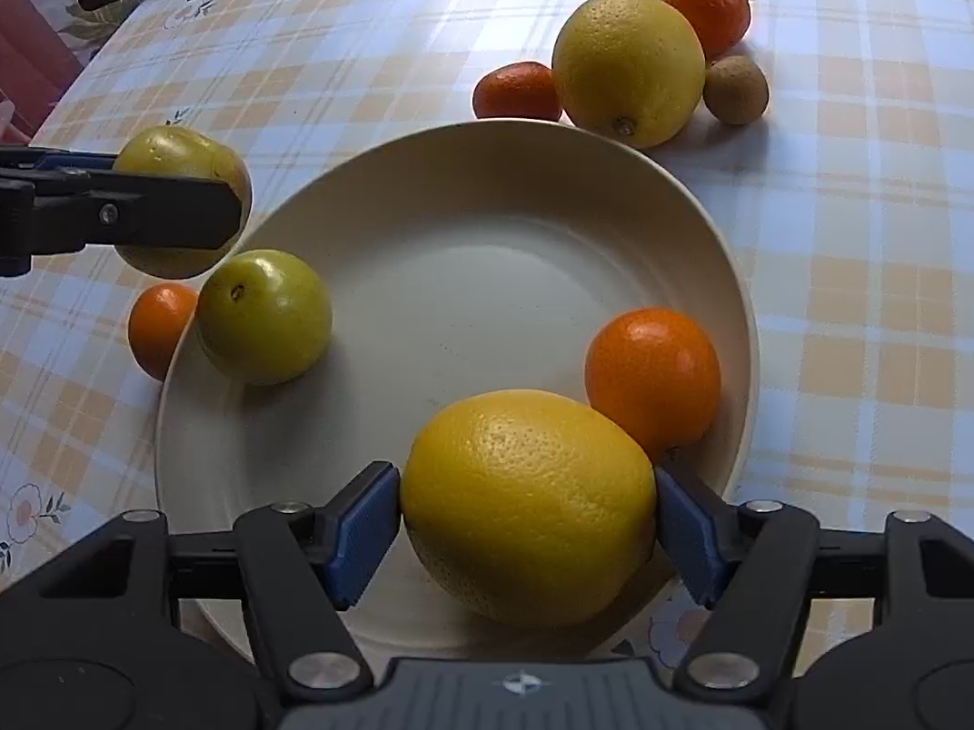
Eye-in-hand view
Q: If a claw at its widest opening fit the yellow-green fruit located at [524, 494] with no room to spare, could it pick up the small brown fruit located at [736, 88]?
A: yes
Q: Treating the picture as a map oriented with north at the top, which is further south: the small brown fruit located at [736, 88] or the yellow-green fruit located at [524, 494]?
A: the yellow-green fruit
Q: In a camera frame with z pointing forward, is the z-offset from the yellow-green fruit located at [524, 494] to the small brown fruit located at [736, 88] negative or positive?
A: positive
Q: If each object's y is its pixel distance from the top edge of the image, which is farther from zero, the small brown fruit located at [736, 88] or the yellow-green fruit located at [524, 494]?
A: the yellow-green fruit
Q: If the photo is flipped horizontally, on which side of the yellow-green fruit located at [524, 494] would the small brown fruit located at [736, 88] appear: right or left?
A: left
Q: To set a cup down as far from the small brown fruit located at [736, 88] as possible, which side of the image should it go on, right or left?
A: left
